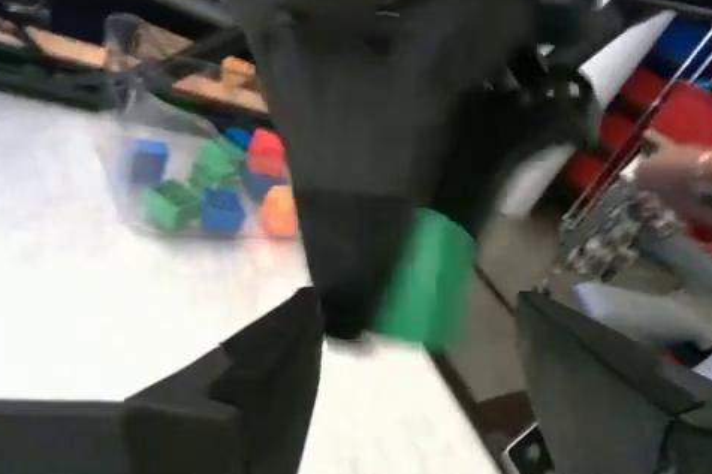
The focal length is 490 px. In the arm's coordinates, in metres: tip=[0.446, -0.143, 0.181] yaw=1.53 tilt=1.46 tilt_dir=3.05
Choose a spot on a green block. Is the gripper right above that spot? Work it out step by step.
Green block: pixel (172, 202)
Spot straight below the gripper: (412, 316)
Gap right in the image ≈ -0.109 m
Gap up in the image ≈ 0.234 m
Image right, in the arm's axes = (cos(yaw), sin(yaw)) = (cos(1.53), sin(1.53)) = (0.041, 0.999)
Image up, in the arm's axes = (-sin(yaw), cos(yaw)) = (-0.999, 0.041)
Move = gap right · image right + gap up · image up = -0.109 · (0.041, 0.999) + 0.234 · (-0.999, 0.041) = (-0.238, -0.099) m
Target = tip + move = (0.446, -0.143) + (-0.238, -0.099) = (0.208, -0.242) m
Distance to move = √((-0.238)² + (-0.099)²) = 0.258 m
Lined up (within 0.02 m)? 0.258 ≥ 0.02, so no
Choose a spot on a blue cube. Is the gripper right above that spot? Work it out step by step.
Blue cube: pixel (148, 153)
Spot straight below the gripper: (412, 316)
Gap right in the image ≈ -0.133 m
Gap up in the image ≈ 0.231 m
Image right, in the arm's axes = (cos(yaw), sin(yaw)) = (cos(1.53), sin(1.53)) = (0.041, 0.999)
Image up, in the arm's axes = (-sin(yaw), cos(yaw)) = (-0.999, 0.041)
Move = gap right · image right + gap up · image up = -0.133 · (0.041, 0.999) + 0.231 · (-0.999, 0.041) = (-0.236, -0.123) m
Target = tip + move = (0.446, -0.143) + (-0.236, -0.123) = (0.210, -0.266) m
Distance to move = √((-0.236)² + (-0.123)²) = 0.266 m
Lined up (within 0.02 m)? 0.266 ≥ 0.02, so no
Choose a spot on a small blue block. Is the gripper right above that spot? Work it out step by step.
Small blue block: pixel (222, 210)
Spot straight below the gripper: (412, 316)
Gap right in the image ≈ -0.075 m
Gap up in the image ≈ 0.251 m
Image right, in the arm's axes = (cos(yaw), sin(yaw)) = (cos(1.53), sin(1.53)) = (0.041, 0.999)
Image up, in the arm's axes = (-sin(yaw), cos(yaw)) = (-0.999, 0.041)
Move = gap right · image right + gap up · image up = -0.075 · (0.041, 0.999) + 0.251 · (-0.999, 0.041) = (-0.254, -0.065) m
Target = tip + move = (0.446, -0.143) + (-0.254, -0.065) = (0.192, -0.208) m
Distance to move = √((-0.254)² + (-0.065)²) = 0.262 m
Lined up (within 0.02 m)? 0.262 ≥ 0.02, so no
